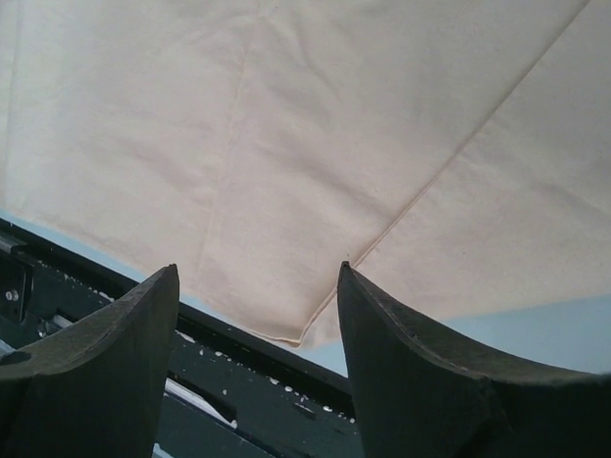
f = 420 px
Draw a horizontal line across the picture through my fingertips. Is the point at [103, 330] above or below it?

below

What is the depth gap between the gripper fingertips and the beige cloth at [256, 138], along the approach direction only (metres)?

0.175 m

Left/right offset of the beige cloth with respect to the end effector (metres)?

0.002 m left

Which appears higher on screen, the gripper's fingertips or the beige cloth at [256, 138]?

the beige cloth at [256, 138]

